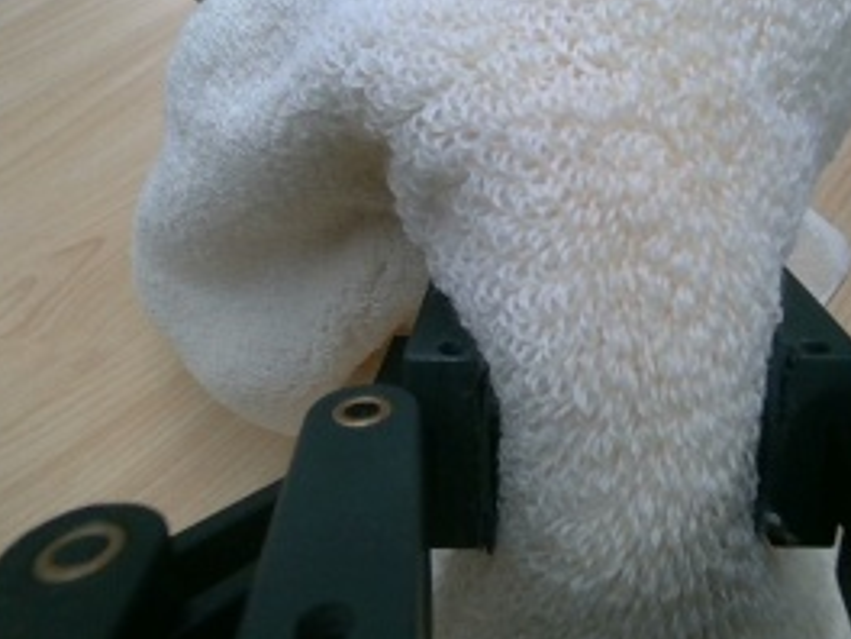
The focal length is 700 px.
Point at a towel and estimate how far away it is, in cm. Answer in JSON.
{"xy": [575, 195], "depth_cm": 7.6}
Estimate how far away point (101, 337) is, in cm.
23.9
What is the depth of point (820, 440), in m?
0.076
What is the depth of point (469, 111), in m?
0.077
